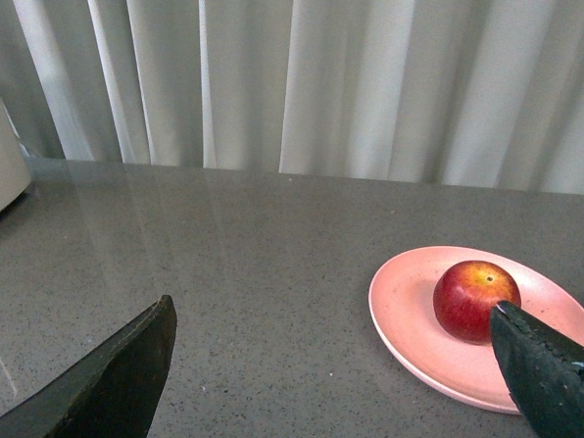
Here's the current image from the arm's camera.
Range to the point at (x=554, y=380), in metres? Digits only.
0.077
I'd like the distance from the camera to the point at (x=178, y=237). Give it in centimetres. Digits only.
57.2
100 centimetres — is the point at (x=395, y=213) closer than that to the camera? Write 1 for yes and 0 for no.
1
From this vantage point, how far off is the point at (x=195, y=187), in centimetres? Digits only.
71.8
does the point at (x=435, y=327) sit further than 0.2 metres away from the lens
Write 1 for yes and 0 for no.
1
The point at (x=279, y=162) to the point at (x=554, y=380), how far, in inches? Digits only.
27.8
